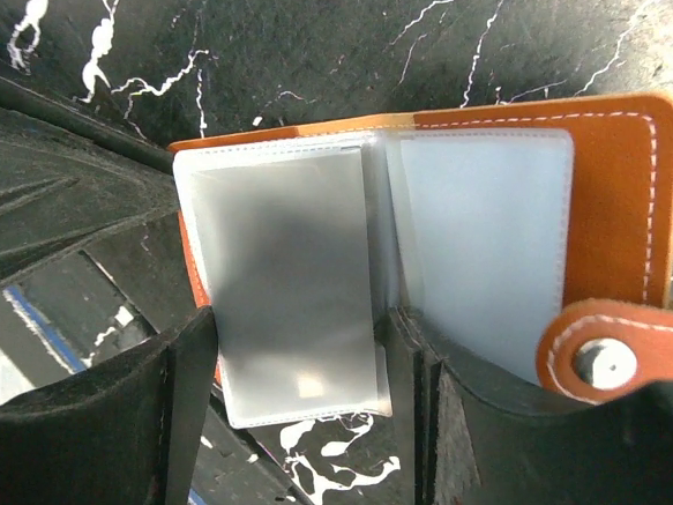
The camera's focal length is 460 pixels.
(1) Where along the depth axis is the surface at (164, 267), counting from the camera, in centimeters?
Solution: 19.3 cm.
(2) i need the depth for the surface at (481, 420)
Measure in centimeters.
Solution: 6.5 cm.
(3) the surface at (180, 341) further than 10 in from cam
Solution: No.
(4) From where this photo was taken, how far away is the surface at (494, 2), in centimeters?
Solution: 11.4 cm.
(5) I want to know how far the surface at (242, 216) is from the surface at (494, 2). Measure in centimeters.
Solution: 8.5 cm.
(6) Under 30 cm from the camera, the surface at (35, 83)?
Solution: Yes.
